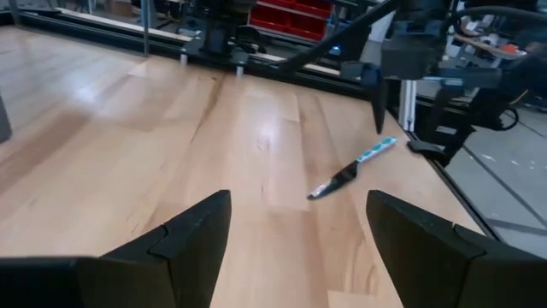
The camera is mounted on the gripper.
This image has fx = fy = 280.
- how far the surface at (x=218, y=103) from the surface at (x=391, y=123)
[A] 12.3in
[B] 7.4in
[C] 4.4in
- [A]
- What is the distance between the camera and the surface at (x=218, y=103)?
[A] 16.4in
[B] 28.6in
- [A]
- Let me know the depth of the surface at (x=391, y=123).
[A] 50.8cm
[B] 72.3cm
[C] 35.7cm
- [A]
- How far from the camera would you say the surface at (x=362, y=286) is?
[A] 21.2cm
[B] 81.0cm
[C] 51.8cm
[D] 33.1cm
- [A]
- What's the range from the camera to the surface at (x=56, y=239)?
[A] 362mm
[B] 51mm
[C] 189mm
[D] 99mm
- [C]
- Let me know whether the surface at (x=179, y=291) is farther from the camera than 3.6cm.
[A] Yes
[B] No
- [A]
